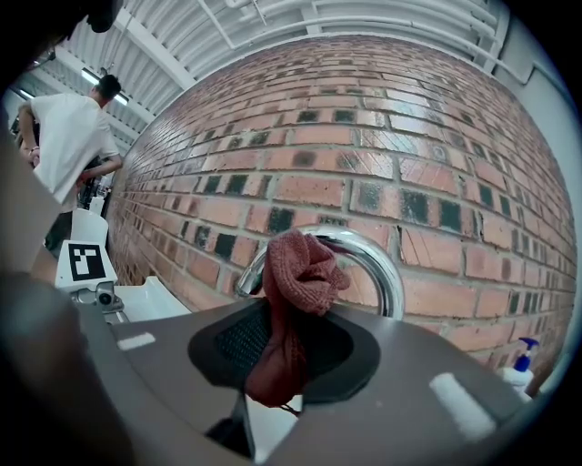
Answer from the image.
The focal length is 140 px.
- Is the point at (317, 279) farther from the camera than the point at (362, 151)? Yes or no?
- No.
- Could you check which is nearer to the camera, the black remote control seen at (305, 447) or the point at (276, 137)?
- This image doesn't seem to have a black remote control in it.
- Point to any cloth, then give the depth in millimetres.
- (296, 274), 78 mm
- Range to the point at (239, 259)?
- 227 mm.
